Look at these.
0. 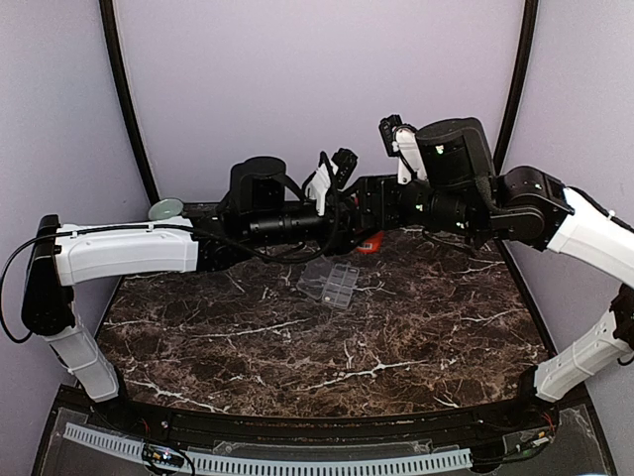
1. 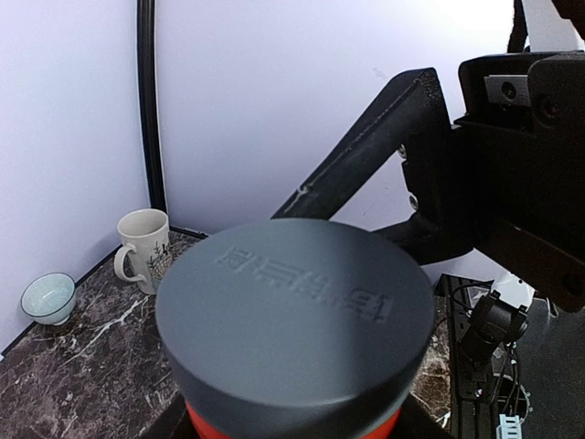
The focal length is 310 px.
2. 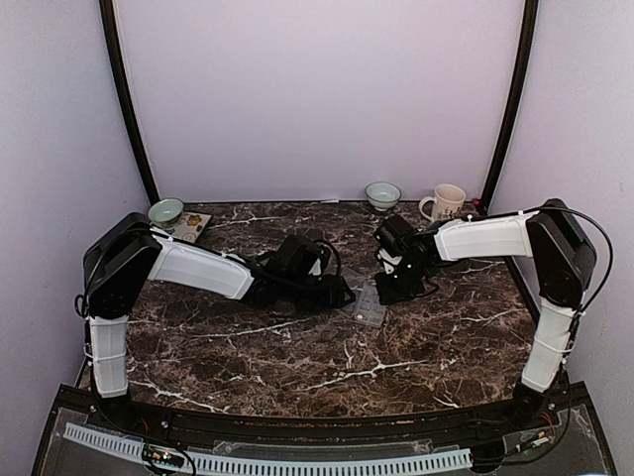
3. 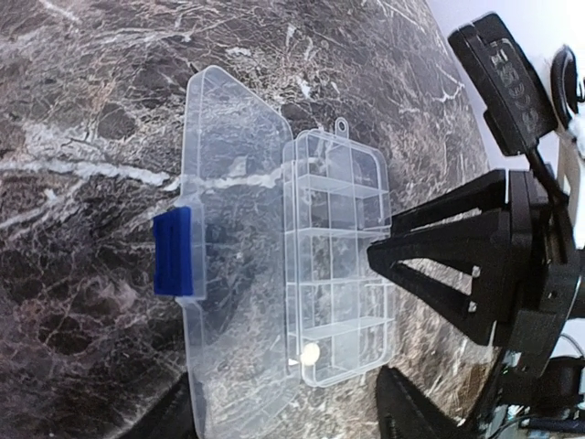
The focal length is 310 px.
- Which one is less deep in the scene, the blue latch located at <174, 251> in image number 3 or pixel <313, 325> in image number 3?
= blue latch located at <174, 251> in image number 3
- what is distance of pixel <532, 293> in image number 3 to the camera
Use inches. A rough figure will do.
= 4
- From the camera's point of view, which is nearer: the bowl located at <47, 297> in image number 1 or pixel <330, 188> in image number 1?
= pixel <330, 188> in image number 1
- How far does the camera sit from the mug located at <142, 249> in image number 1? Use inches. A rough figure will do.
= 19
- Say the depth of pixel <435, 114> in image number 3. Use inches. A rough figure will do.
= 12
